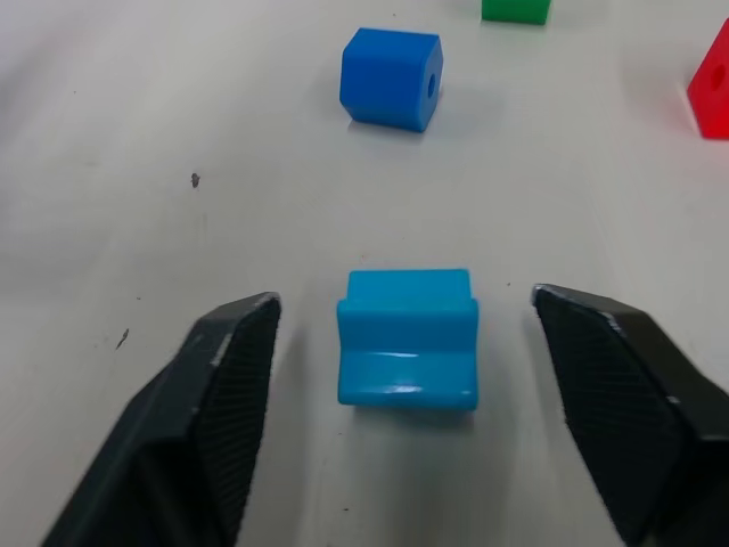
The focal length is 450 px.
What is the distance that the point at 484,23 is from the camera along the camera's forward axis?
8.24 inches

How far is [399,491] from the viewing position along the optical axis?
0.099m

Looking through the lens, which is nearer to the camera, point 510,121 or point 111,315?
point 111,315

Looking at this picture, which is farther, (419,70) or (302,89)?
(302,89)

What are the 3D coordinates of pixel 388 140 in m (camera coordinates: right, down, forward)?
(0.009, -0.048, 0.168)

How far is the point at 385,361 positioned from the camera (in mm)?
99

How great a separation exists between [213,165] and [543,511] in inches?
5.97

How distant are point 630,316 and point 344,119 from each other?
0.136 meters

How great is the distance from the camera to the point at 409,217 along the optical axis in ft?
0.477

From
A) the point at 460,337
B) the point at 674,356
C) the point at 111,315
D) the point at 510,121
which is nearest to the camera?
the point at 674,356

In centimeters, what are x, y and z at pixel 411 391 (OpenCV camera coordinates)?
(1.0, 2.6, 9.4)

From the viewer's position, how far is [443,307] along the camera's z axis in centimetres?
9.3

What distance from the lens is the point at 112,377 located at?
0.122 metres

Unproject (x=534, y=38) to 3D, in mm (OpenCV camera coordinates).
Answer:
(77, -104, 200)

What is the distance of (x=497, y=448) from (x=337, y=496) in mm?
38

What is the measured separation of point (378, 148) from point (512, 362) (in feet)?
0.305

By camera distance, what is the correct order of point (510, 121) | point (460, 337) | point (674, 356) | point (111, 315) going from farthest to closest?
point (510, 121), point (111, 315), point (460, 337), point (674, 356)

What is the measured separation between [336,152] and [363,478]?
0.373 ft

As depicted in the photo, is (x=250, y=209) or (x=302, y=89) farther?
(x=302, y=89)

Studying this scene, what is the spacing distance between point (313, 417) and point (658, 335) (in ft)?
0.249

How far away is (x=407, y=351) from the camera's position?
0.099 metres

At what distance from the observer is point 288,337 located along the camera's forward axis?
123mm

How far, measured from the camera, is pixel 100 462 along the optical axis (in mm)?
60
